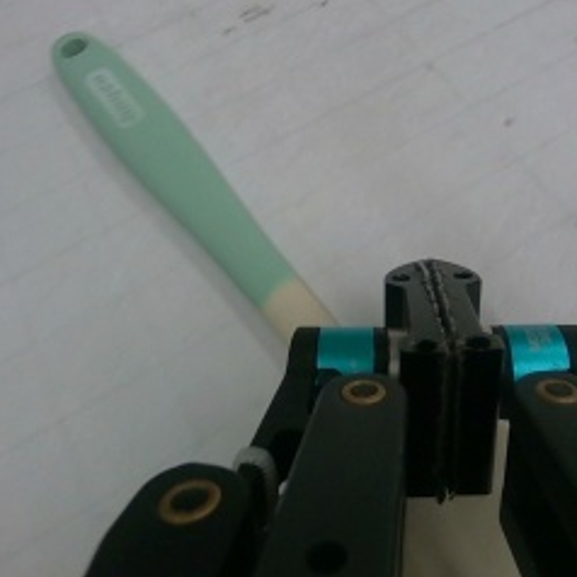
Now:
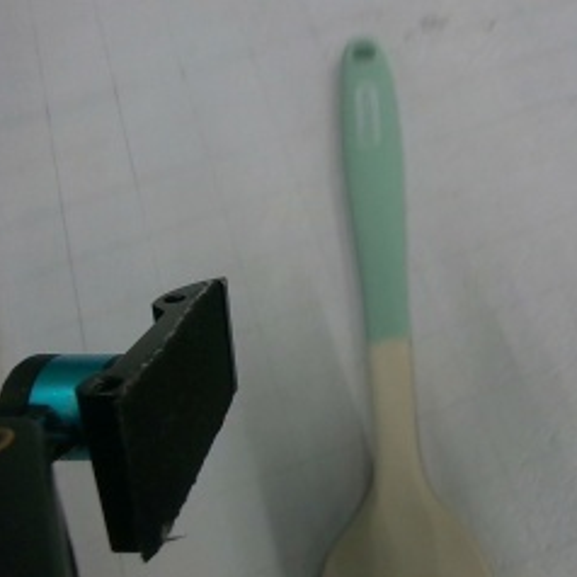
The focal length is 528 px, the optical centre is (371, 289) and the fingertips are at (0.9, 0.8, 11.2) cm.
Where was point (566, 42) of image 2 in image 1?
[411, 7]
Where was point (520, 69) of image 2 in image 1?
[362, 44]
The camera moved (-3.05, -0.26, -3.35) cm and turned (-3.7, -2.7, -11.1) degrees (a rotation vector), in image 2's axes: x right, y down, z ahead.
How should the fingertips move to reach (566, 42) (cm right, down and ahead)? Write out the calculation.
In image 1: (411, 7)
Lens distortion: small
With the camera's turn undone = (411, 7) rotated by (3.7, 2.7, 11.1) degrees = (497, -24)
Shift in x = 497 - 566 = -69 px
Pixels from centre = 497 - 371 = 126 px
Depth = (focal length * move right - pixels from centre * move ahead) / shift = (528 * (-3.05) - 126 * (-3.35)) / (-69) = (-1610.4 - (-422.1)) / (-69) = -1188.3 / (-69) = 17.2 cm
Right of the camera = (x - centre x) * depth / focal length = (566 - 371) * 17.2 / 528 = 6.4 cm
Down from the camera = (y - centre y) * depth / focal length = (42 - 289) * 17.2 / 528 = -8.0 cm
From the fingertips = (right, down, depth) - fingertips = (6.4, -8.0, 17.2) - (0.9, 0.8, 11.2) = (5.5, -8.8, 6.0) cm
Between the fingers? no
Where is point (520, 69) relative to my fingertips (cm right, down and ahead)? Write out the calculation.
In image 1: (362, 44)
Lens distortion: small
With the camera's turn undone = (362, 44) rotated by (3.7, 2.7, 11.1) degrees = (439, 6)
Shift in x = 439 - 520 = -81 px
Pixels from centre = 439 - 371 = 68 px
Depth = (focal length * move right - pixels from centre * move ahead) / shift = (528 * (-3.05) - 68 * (-3.35)) / (-81) = (-1610.4 - (-227.8)) / (-81) = -1382.6 / (-81) = 17.1 cm
Right of the camera = (x - centre x) * depth / focal length = (520 - 371) * 17.1 / 528 = 4.8 cm
Down from the camera = (y - centre y) * depth / focal length = (69 - 289) * 17.1 / 528 = -7.1 cm
From the fingertips = (right, down, depth) - fingertips = (4.8, -7.1, 17.1) - (0.9, 0.8, 11.2) = (3.9, -7.9, 5.9) cm
Between the fingers? no
